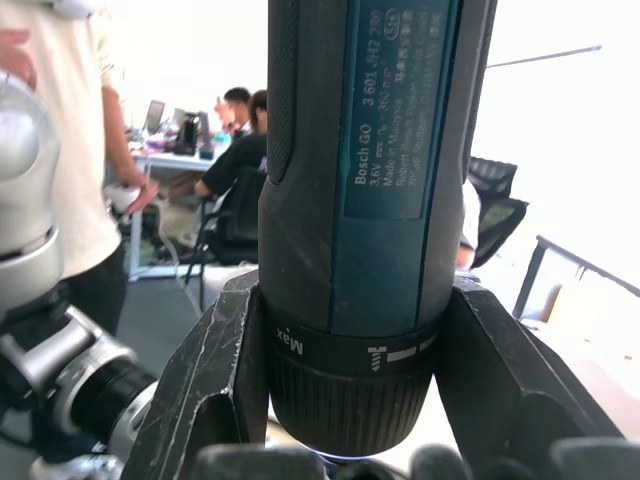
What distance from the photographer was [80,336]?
0.289m

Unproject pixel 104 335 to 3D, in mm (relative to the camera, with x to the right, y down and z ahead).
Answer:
(-170, 78, 306)

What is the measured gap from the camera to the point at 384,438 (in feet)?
0.272

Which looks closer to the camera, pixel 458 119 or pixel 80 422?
pixel 458 119

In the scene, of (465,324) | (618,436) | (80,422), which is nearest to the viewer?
(618,436)

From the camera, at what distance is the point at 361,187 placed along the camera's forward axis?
6.1 centimetres

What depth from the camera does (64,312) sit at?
0.959ft

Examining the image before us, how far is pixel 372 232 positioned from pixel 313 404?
0.126 feet

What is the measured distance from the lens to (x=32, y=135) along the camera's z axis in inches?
8.18

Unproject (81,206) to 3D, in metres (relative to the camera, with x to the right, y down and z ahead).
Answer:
(-0.479, -0.060, 0.779)

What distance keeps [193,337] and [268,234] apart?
0.022 metres

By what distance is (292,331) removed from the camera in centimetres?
7.2

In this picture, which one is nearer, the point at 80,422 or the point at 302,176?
the point at 302,176

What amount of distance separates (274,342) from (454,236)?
4.0cm

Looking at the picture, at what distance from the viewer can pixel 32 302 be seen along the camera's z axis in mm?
261

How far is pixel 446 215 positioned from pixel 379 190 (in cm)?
1.3

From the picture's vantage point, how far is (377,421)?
0.079 m

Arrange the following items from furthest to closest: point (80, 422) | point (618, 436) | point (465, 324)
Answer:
point (80, 422) > point (465, 324) > point (618, 436)

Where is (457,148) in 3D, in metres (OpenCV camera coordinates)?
(0.022, -0.014, 0.063)

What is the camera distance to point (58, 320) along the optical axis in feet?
0.938

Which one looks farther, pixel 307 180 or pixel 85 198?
pixel 85 198
